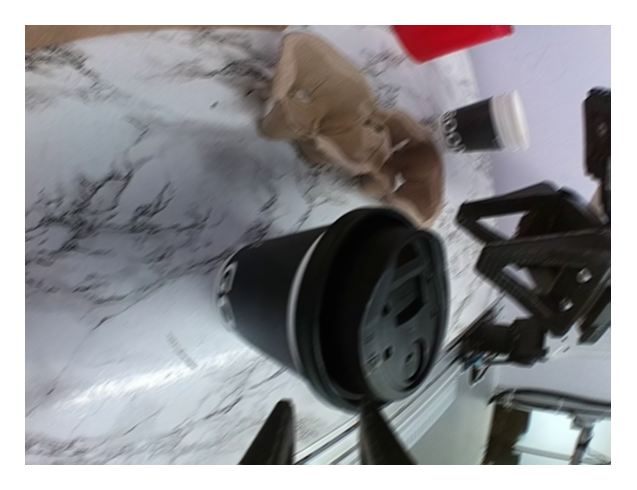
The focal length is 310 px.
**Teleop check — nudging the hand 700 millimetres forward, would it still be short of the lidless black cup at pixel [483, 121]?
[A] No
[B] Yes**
A

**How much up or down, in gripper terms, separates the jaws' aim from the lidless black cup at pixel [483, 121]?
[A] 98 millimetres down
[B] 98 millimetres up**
B

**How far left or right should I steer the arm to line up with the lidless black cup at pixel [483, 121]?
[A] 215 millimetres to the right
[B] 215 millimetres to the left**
A

